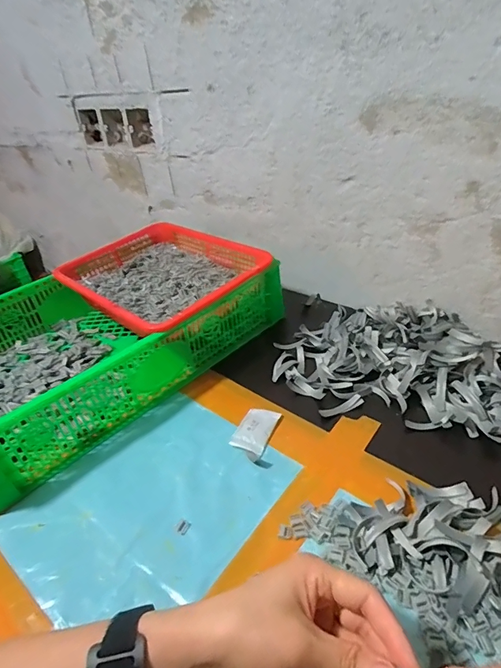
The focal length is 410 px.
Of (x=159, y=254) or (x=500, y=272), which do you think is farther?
(x=159, y=254)

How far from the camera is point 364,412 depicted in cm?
49.1

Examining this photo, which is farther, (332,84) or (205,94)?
(205,94)

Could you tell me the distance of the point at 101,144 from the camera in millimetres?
969

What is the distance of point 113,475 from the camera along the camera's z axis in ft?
1.47

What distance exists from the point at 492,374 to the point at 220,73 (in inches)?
22.75

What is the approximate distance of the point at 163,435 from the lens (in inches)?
19.22

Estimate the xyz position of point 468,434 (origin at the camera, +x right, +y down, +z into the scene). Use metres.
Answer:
(0.236, 0.109, 0.449)

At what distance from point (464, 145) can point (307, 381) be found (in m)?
0.33

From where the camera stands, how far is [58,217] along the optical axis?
1217mm

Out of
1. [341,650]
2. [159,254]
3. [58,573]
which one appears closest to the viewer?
[341,650]

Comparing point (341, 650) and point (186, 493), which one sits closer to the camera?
point (341, 650)

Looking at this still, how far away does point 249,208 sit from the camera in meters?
0.74

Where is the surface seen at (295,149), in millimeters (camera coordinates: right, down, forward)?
(68, -275, 619)

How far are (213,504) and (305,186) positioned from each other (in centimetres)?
47.1

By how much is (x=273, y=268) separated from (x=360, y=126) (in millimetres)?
219

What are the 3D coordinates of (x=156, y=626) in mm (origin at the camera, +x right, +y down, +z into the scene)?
(-59, 185, 262)

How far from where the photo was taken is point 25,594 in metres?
0.35

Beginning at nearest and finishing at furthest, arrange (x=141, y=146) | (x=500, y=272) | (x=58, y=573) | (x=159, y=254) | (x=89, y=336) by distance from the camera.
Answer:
(x=58, y=573) → (x=500, y=272) → (x=89, y=336) → (x=159, y=254) → (x=141, y=146)

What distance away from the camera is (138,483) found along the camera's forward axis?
0.44 m

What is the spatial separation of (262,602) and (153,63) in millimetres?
809

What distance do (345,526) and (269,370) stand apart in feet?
0.77

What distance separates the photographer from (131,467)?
0.45 meters
